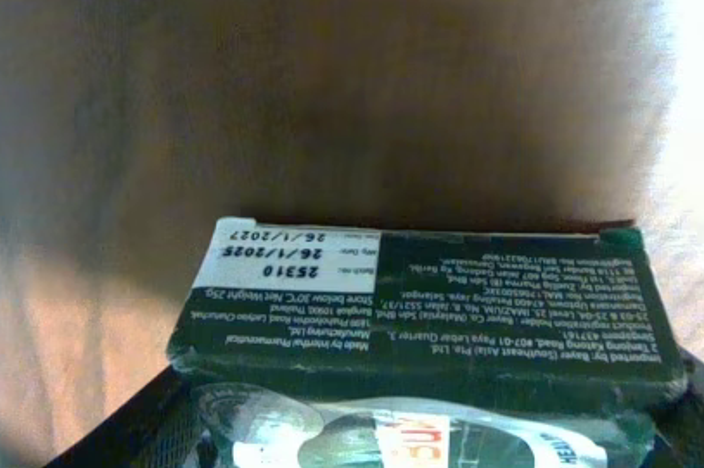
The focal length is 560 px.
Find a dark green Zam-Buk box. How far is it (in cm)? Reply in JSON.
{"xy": [493, 322], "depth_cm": 7.0}
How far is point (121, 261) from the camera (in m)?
0.098
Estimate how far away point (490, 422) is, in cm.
6.6
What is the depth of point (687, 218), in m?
0.077
